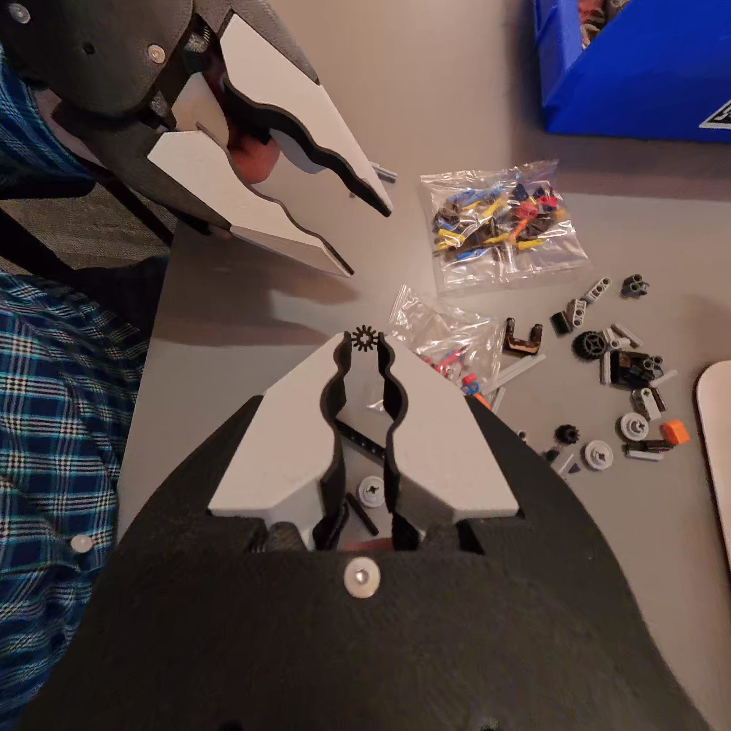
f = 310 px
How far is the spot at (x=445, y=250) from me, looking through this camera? 23.5 centimetres
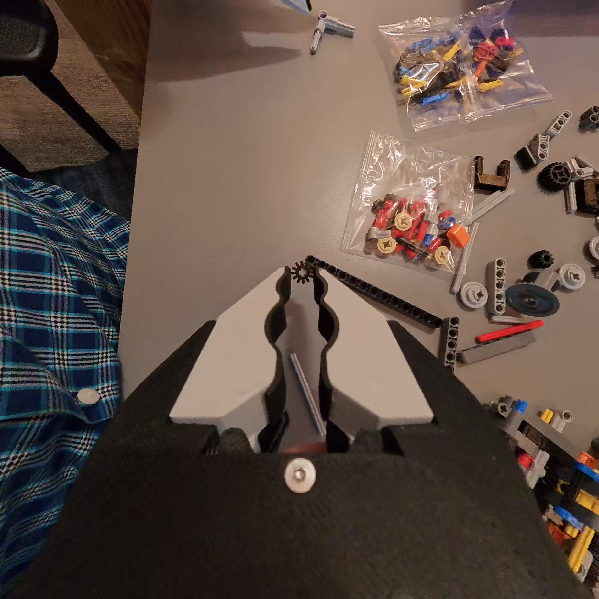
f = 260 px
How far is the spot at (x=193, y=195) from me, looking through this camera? 19.2 centimetres
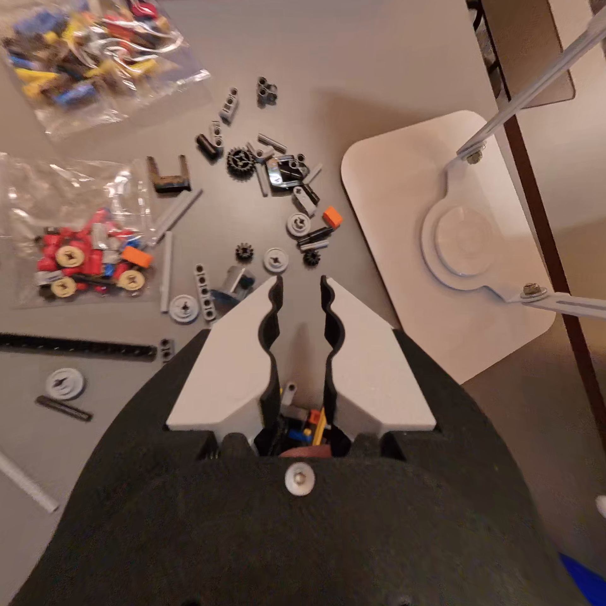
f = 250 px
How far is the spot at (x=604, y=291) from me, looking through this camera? 27.6 centimetres
